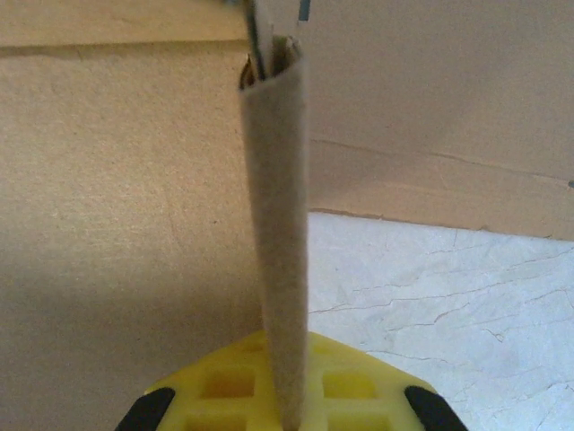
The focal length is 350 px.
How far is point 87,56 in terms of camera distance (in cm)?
12.0

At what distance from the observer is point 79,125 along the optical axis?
0.398ft

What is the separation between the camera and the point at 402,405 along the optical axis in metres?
0.058

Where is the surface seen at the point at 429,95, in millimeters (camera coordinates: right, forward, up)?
(78, 186, 64)

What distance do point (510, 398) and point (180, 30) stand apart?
11.23 inches

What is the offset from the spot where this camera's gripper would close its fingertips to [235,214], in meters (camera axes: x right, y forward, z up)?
(-0.020, 0.046, 0.036)

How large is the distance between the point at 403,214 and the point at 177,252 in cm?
12.2

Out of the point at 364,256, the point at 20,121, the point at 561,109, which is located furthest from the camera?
the point at 561,109

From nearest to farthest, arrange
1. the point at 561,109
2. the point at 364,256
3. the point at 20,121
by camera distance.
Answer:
the point at 20,121 → the point at 364,256 → the point at 561,109

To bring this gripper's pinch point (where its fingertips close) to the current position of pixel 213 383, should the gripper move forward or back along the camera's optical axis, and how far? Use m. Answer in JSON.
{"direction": "back", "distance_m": 0.024}

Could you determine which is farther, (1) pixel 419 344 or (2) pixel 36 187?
(1) pixel 419 344

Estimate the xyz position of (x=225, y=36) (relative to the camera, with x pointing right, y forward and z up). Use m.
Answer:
(-0.021, 0.129, 0.066)

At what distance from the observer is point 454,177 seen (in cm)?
19.9

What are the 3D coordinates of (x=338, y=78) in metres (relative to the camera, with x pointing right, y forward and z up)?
(0.027, 0.168, 0.066)

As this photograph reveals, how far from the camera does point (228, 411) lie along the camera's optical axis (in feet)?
0.191

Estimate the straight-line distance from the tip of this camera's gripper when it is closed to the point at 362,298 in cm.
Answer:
10.7

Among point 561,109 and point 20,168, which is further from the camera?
point 561,109

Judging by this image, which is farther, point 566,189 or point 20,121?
point 566,189

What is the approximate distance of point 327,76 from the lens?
166 millimetres

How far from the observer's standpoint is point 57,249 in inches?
4.94

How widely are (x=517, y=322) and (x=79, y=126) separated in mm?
270

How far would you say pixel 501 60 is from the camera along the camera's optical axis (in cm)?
20.1

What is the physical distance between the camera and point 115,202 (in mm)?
127

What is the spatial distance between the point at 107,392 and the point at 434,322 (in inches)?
6.84

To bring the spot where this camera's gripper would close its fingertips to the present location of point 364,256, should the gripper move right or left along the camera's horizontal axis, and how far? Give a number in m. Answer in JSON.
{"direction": "right", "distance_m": 0.042}

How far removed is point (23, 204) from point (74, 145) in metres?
0.027

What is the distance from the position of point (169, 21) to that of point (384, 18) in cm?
10.7
